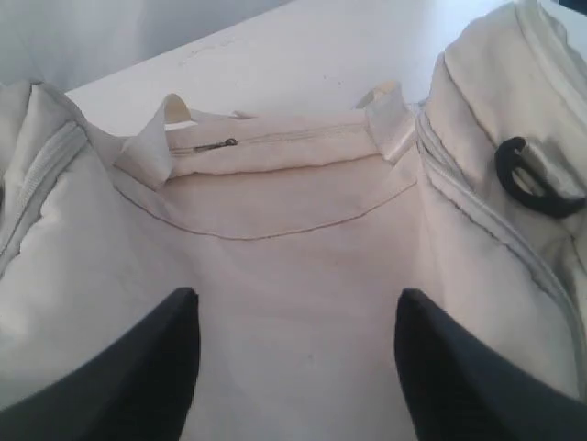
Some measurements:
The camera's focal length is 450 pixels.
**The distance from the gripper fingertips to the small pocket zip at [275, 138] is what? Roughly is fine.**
29 cm away.

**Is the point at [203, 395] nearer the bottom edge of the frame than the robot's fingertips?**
Yes.

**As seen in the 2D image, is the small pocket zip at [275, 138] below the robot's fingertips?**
No.

